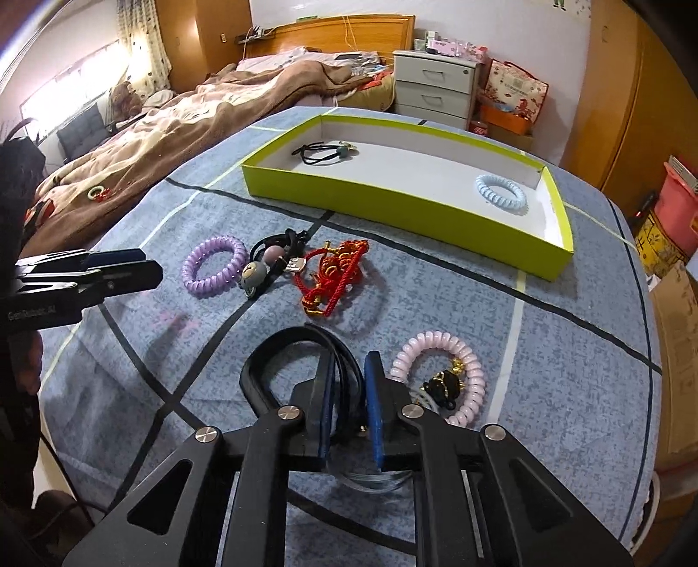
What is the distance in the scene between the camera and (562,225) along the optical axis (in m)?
0.159

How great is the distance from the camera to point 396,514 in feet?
0.294

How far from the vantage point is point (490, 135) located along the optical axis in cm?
116.0

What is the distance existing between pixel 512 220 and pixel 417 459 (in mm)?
214

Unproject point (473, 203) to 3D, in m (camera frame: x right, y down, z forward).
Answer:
(0.113, -0.080, 0.211)

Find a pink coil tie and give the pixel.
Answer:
(476, 379)

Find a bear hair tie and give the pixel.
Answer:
[258,273]

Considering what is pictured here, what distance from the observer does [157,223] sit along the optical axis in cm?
22.1

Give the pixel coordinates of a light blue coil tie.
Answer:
[501,194]

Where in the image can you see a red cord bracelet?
(334, 274)

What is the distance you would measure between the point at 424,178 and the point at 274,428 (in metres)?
0.245

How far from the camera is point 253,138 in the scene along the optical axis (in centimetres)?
32.9

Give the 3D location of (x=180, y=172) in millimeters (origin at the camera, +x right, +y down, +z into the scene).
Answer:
(-223, -162, 284)

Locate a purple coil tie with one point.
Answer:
(213,265)

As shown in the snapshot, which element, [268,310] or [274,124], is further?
[274,124]

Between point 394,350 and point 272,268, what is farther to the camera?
point 272,268

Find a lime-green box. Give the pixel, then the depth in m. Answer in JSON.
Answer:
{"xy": [393, 209], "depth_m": 0.181}

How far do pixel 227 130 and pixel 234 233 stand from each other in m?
0.561

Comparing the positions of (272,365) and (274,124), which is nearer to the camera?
(272,365)

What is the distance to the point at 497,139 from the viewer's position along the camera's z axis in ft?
3.792

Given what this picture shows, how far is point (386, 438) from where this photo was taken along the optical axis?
0.069 metres

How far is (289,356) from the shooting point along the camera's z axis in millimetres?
140

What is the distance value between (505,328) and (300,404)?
0.127m
